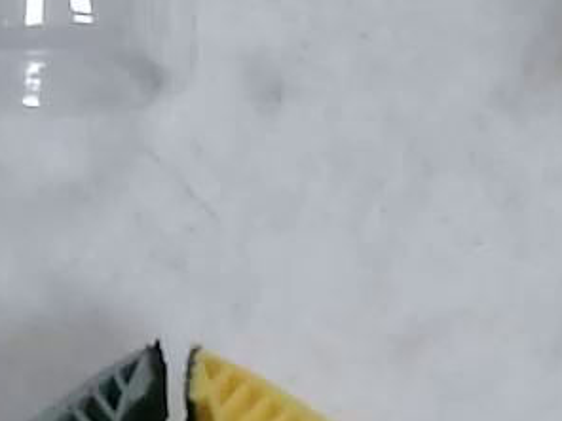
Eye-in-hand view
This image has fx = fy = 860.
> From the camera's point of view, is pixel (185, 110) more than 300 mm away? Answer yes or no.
No
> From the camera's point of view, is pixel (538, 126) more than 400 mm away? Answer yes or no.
No
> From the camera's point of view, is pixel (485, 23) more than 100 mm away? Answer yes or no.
Yes
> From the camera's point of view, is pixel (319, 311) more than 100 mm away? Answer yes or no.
Yes
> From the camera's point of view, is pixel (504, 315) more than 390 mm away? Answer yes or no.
No
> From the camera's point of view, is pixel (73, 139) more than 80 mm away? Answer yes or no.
Yes
